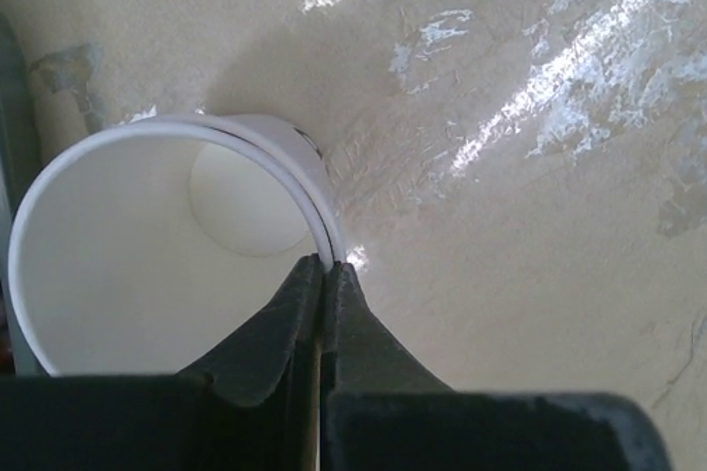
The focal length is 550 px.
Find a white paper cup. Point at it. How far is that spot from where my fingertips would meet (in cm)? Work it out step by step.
Where the fingertips would meet: at (326, 266), depth ≈ 14.8 cm
White paper cup: at (166, 227), depth ≈ 20.4 cm
Forward = object depth − fingertip depth = 20.4 − 14.8 = 5.6 cm
Right of the fingertips ≈ -6.3 cm
Down from the fingertips ≈ -0.5 cm
Distance = √(forward² + right² + down²) = √(5.6² + (-6.3)² + (-0.5)²) = 8.4 cm
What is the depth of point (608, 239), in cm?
28.8
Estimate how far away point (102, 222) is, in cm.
17.0
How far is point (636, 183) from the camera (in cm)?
28.1
